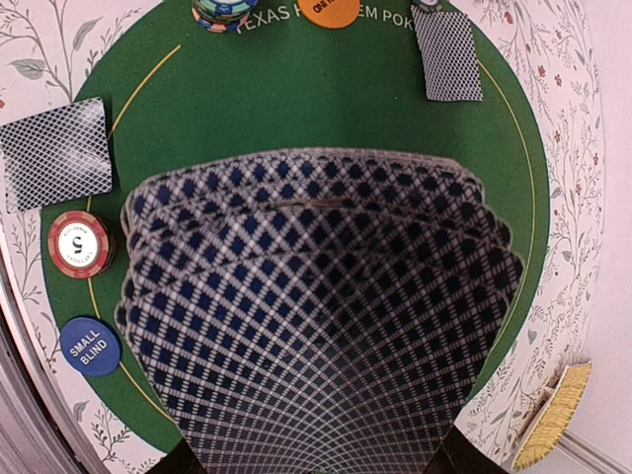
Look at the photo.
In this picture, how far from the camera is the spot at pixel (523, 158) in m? 0.300 m
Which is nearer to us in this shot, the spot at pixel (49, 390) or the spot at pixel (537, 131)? the spot at pixel (49, 390)
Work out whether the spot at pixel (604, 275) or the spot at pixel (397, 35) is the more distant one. the spot at pixel (604, 275)
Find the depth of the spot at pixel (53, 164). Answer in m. 0.165 m
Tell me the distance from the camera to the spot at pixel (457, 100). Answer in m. 0.252 m
